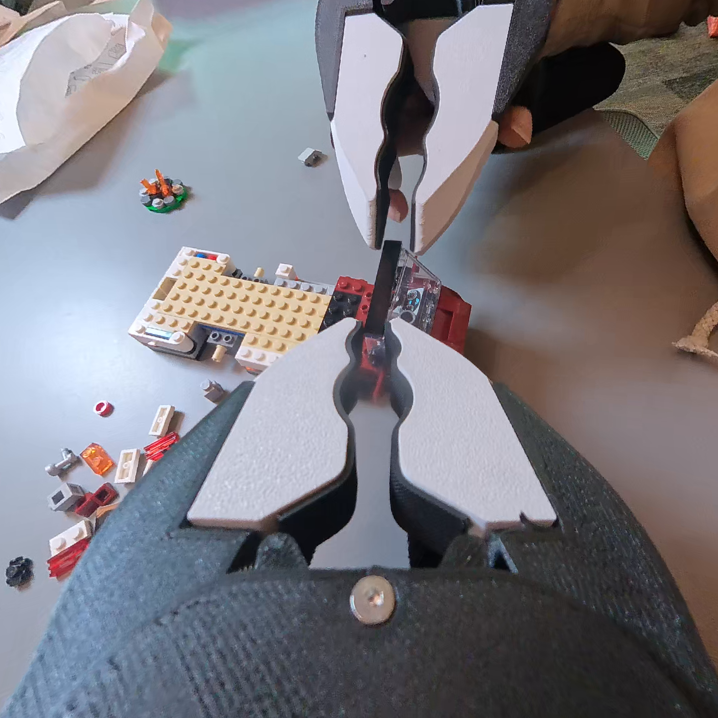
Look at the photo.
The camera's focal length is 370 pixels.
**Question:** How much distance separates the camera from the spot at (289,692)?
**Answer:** I'd say 0.043 meters.

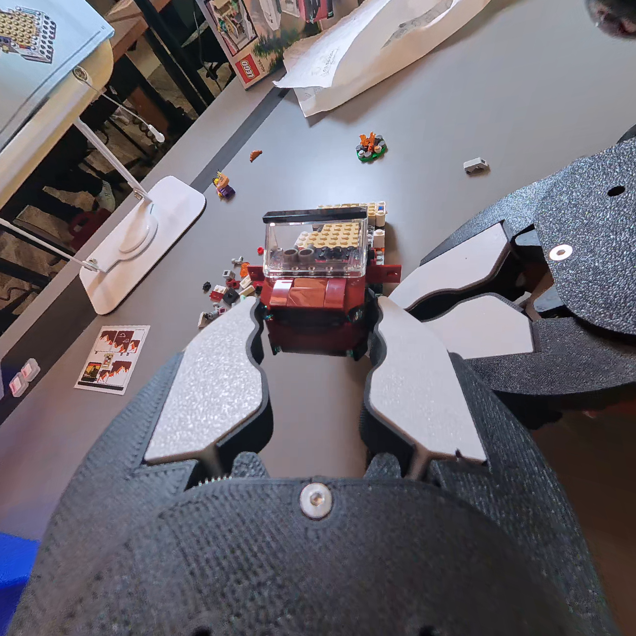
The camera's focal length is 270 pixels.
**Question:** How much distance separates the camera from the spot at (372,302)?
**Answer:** I'd say 0.124 meters.

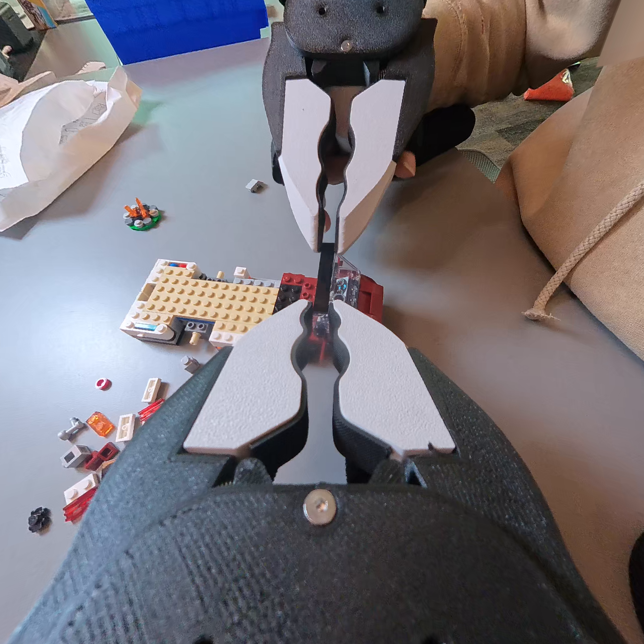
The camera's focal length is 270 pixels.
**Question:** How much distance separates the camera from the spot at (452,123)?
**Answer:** I'd say 0.297 meters.

